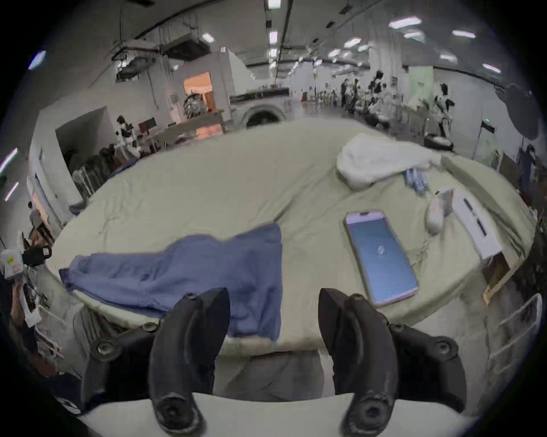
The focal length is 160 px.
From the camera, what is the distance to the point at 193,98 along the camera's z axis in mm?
1168

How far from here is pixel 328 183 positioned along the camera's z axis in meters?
0.343

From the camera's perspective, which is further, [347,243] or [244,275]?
[347,243]

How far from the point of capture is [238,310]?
0.161m

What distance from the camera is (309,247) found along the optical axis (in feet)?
0.760

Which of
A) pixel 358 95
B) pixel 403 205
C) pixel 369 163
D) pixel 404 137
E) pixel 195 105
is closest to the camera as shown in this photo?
pixel 403 205

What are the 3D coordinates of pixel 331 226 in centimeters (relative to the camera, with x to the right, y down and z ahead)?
(9.5, 1.2, 25.4)

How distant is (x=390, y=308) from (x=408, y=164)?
402 millimetres

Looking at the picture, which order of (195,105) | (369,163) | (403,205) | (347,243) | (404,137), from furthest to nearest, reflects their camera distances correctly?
(404,137), (195,105), (369,163), (403,205), (347,243)

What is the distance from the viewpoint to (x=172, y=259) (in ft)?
0.745

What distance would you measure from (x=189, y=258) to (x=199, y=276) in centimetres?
4.2

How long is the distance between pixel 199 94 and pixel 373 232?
5.879 feet

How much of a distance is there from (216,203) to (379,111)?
4.606 meters

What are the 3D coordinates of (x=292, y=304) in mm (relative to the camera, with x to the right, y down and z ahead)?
(23, 102, 176)

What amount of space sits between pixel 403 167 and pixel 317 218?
305 mm

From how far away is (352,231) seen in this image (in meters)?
0.231

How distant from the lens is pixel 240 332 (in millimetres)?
150

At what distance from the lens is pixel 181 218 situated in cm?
33.0

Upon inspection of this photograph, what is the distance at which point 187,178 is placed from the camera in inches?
19.11

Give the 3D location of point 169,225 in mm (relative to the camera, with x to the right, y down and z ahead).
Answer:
(-235, 15, 319)

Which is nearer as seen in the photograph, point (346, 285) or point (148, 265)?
point (346, 285)

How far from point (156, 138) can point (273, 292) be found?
70.18 inches

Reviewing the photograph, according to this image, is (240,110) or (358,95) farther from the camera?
(358,95)
